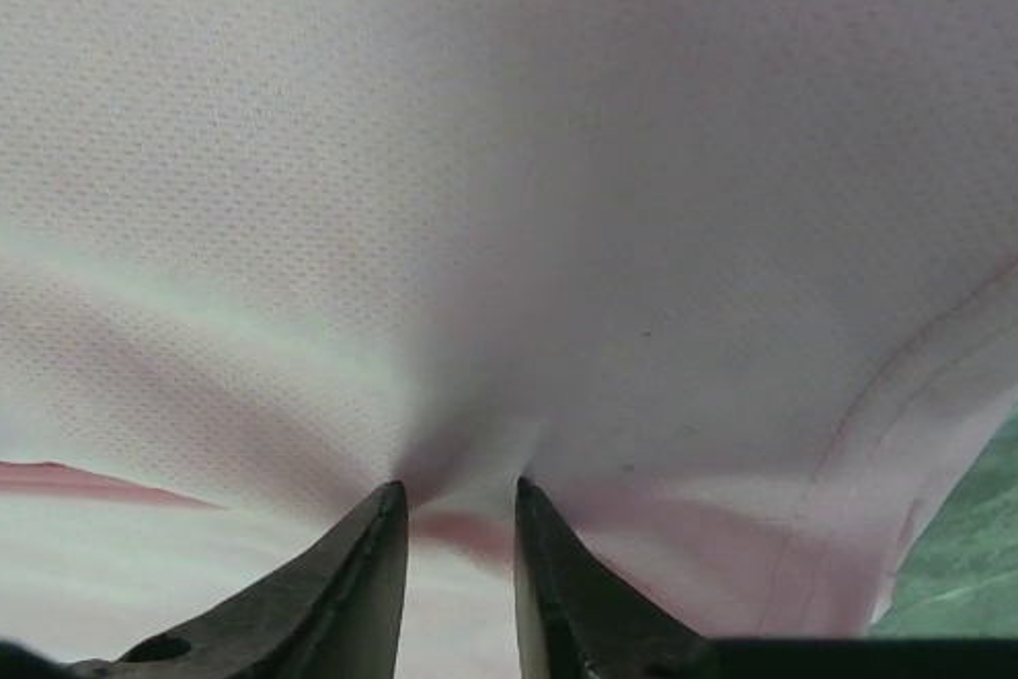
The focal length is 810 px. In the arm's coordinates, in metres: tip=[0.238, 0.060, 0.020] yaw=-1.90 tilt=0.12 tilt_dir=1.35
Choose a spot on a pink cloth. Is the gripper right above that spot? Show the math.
Pink cloth: pixel (226, 222)
Going straight down, the gripper lands at: (460, 486)
Offset right in the picture ≈ -0.031 m
Offset up in the picture ≈ 0.057 m
Picture right, in the arm's axes = (cos(yaw), sin(yaw)) = (cos(-1.90), sin(-1.90)) = (-0.323, -0.946)
Picture up, in the arm's axes = (-sin(yaw), cos(yaw)) = (0.946, -0.323)
Move = offset right × picture right + offset up × picture up = -0.031 × (-0.323, -0.946) + 0.057 × (0.946, -0.323) = (0.064, 0.011) m
Target = tip + move = (0.238, 0.060) + (0.064, 0.011) = (0.302, 0.071) m
Distance to move = √(0.064² + 0.011²) = 0.065 m
Lined up (within 0.02 m)? 0.065 ≥ 0.02, so no
